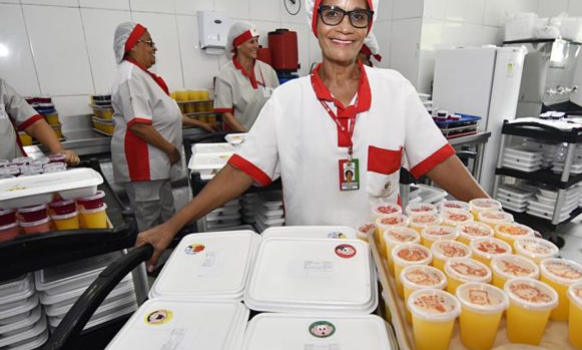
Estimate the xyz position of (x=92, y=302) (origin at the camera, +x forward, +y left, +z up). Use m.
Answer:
(0.90, 0.48, -0.31)

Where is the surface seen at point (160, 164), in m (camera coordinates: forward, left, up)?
(3.02, 1.04, 0.08)

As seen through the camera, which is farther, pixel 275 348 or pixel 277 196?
pixel 277 196

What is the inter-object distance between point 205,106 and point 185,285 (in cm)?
313

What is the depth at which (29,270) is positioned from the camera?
1200 mm

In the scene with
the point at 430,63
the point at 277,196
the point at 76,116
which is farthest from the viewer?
the point at 430,63

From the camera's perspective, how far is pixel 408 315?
2.50ft

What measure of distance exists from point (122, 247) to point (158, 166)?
1794 millimetres

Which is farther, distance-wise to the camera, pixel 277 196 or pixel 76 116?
pixel 76 116

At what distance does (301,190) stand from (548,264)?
94cm

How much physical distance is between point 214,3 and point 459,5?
2925 mm

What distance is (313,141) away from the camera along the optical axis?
4.85ft

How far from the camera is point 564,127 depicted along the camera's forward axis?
310 cm

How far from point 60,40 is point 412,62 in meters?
3.68

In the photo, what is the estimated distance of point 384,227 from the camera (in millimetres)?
1054

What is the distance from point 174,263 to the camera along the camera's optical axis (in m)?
1.13

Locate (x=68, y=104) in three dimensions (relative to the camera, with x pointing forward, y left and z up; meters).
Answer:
(3.60, 2.08, 0.65)

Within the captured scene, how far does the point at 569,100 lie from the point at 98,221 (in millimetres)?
6064

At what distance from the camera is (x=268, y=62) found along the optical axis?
173 inches

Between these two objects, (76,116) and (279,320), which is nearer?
(279,320)

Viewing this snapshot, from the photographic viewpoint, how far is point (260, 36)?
4.48 m

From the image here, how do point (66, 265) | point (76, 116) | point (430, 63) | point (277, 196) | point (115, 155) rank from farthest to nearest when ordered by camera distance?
1. point (430, 63)
2. point (76, 116)
3. point (115, 155)
4. point (277, 196)
5. point (66, 265)

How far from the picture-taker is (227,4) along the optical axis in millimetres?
4196
